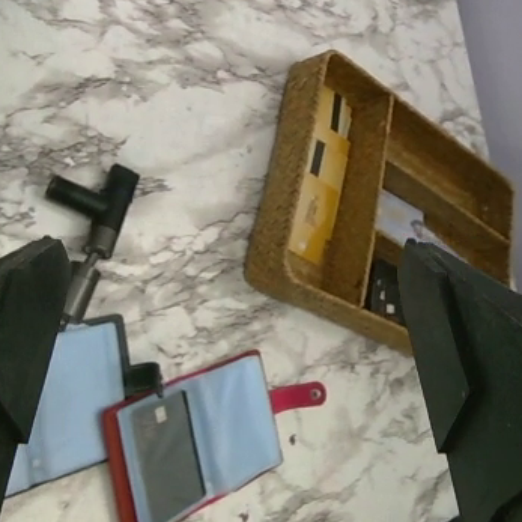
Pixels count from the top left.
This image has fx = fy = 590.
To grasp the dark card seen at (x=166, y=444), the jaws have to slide left.
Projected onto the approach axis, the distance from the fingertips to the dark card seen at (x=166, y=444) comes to two inches.
